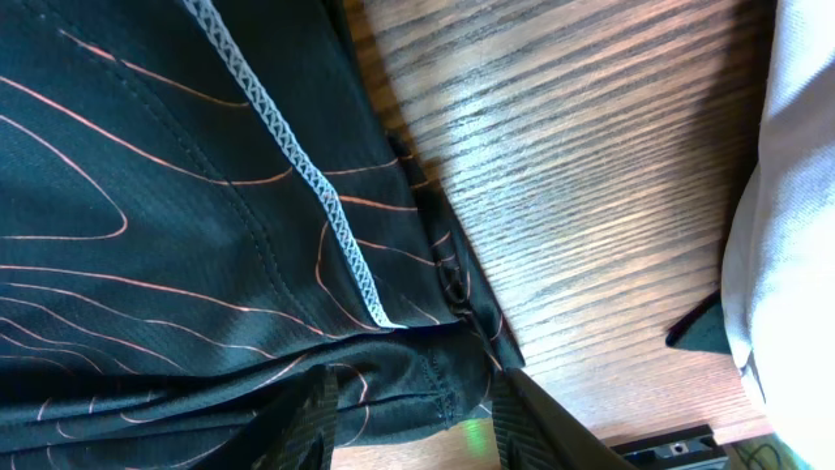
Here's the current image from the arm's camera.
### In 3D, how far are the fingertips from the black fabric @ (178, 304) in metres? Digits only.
0.066

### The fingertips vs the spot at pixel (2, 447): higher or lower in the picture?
higher

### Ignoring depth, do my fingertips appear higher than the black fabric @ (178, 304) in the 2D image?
no

